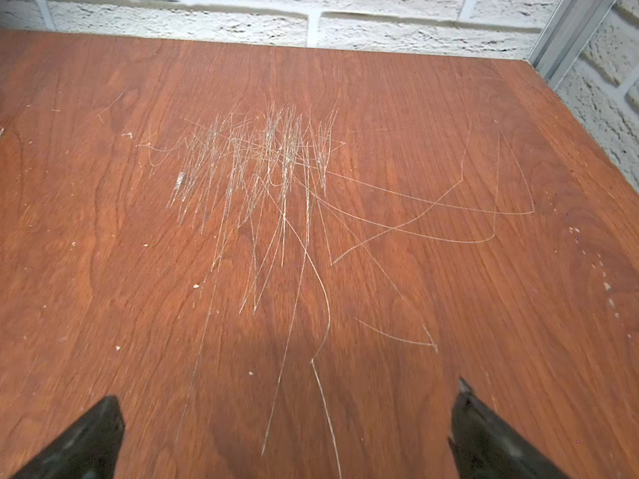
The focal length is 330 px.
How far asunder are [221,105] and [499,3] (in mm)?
312

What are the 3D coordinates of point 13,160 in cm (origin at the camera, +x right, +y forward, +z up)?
(-21.3, 21.2, 5.2)

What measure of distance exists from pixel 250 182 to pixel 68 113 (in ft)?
0.538

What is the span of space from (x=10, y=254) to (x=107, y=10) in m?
0.287

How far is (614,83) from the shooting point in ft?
1.097

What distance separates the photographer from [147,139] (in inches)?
9.37

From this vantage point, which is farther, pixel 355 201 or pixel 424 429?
pixel 355 201

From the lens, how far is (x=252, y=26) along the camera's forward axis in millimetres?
350

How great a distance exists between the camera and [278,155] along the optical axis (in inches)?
9.60

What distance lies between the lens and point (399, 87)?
0.321m

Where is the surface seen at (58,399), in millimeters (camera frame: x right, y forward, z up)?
(-115, 138, -65)

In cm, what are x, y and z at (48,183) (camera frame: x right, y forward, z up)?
(-18.0, 20.4, 3.5)

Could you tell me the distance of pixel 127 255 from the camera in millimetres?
182

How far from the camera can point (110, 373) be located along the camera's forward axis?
5.76 inches

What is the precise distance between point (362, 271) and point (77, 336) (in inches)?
5.93

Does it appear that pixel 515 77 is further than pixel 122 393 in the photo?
Yes

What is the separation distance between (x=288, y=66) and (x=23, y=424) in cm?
31.7

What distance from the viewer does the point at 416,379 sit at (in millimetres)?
164

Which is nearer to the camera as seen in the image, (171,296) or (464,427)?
(464,427)

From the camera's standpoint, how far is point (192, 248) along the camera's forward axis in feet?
0.620

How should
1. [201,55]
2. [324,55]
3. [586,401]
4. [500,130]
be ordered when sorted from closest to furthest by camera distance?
1. [586,401]
2. [500,130]
3. [201,55]
4. [324,55]

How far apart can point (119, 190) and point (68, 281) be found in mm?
65

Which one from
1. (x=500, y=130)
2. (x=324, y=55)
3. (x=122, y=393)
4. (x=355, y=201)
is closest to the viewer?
(x=122, y=393)
